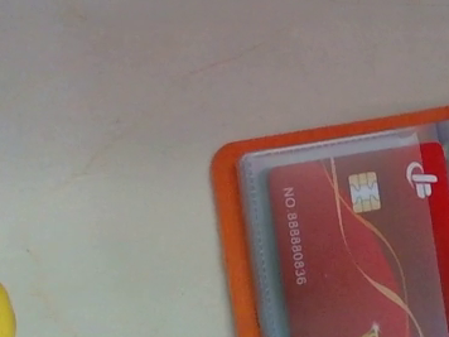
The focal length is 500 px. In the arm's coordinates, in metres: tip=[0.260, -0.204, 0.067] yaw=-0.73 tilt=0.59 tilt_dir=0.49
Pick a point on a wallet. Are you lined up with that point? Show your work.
Wallet: pixel (380, 237)
Spot straight below the gripper: (218, 259)
Gap right in the image ≈ 0.046 m
Gap up in the image ≈ 0.006 m
Image right, in the arm's axes = (cos(yaw), sin(yaw)) = (cos(-0.73), sin(-0.73)) = (0.745, -0.667)
Image up, in the arm's axes = (-sin(yaw), cos(yaw)) = (0.667, 0.745)
Move = gap right × image right + gap up × image up = 0.046 × (0.745, -0.667) + 0.006 × (0.667, 0.745) = (0.038, -0.026) m
Target = tip + move = (0.260, -0.204) + (0.038, -0.026) = (0.298, -0.230) m
Distance to move = √(0.038² + (-0.026)²) = 0.046 m
Lined up (within 0.02 m)? 0.046 ≥ 0.02, so no
